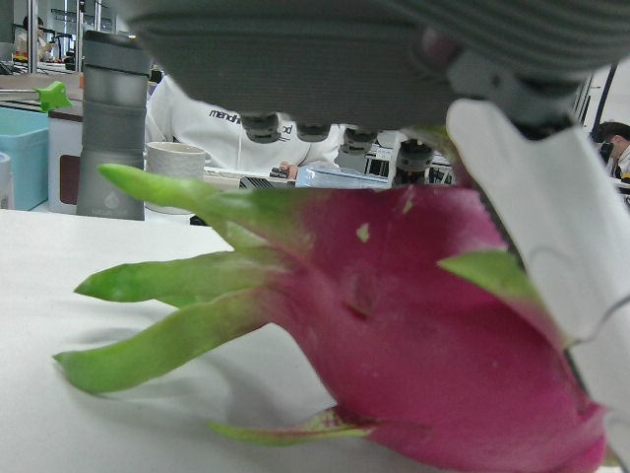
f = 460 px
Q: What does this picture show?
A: It shows a close-up of a pink and green dragon fruit on a white table under a grey robotic hand or gripper, with people and various items in the background.
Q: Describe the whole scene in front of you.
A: A pink dragon fruit with green scales lies on a white table, right up close beneath a grey robotic hand or gripper. Behind it are a grey bottle, a light-coloured mug and a light blue bin. Someone in a white top sits in the background, in what looks like a busy indoor workspace with other people around.
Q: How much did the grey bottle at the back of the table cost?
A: I can't tell what the bottle cost from this photo.
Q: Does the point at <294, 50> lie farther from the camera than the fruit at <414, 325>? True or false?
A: false
